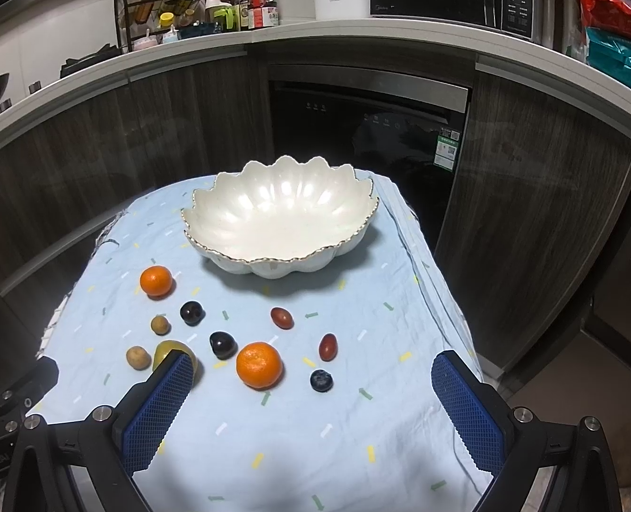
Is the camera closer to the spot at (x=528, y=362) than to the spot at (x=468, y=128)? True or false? false
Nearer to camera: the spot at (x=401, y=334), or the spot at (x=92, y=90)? the spot at (x=401, y=334)
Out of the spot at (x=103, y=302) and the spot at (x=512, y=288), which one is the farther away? the spot at (x=512, y=288)
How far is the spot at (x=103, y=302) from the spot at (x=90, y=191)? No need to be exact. 43 centimetres
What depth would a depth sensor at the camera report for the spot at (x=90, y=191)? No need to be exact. 57 centimetres
